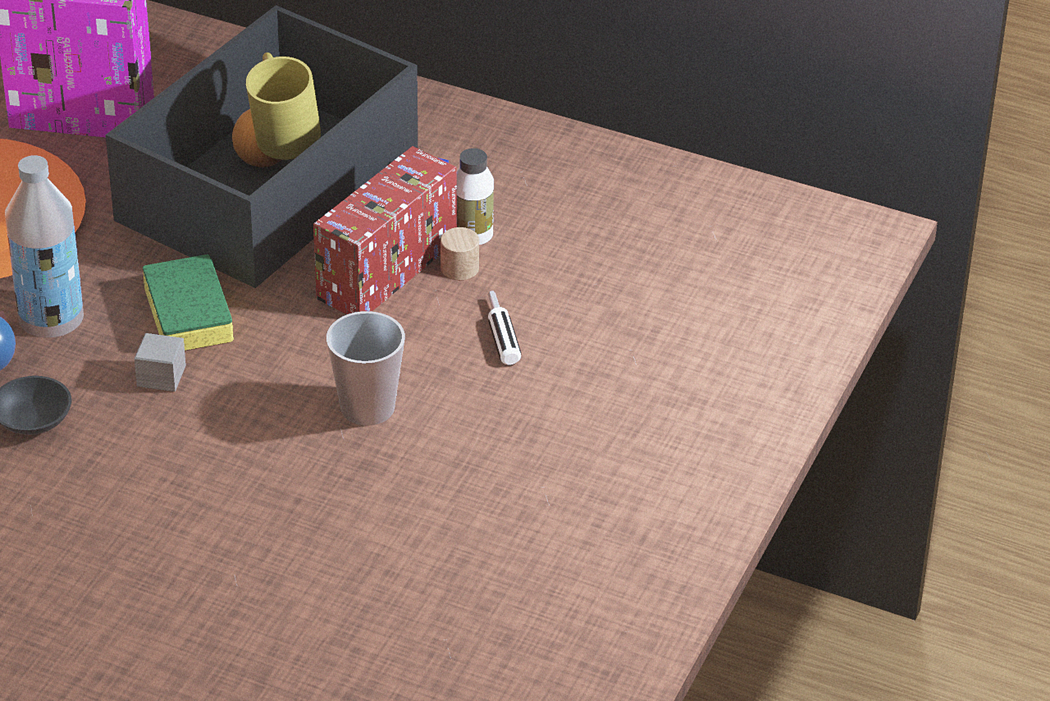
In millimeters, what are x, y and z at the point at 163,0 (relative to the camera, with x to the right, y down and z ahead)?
(-462, -447, 3842)

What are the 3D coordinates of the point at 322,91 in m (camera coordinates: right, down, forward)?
(-0.234, -0.299, 3.473)

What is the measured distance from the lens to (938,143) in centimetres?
346.6

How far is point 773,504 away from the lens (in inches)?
118.81

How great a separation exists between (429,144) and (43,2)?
18.28 inches

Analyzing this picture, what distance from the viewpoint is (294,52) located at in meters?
3.46

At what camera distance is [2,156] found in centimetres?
340.6

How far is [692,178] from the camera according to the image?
3.41 m

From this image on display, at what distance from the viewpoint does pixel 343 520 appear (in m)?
2.99

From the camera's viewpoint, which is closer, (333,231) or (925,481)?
(333,231)

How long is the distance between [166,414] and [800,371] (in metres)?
0.67

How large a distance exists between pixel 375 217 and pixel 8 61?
513 mm

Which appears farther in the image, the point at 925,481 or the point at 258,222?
the point at 925,481

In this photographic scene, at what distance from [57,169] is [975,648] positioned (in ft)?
4.51

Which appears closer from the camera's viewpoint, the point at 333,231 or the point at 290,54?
the point at 333,231

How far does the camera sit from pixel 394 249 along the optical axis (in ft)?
10.55

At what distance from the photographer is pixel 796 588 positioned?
13.136 feet

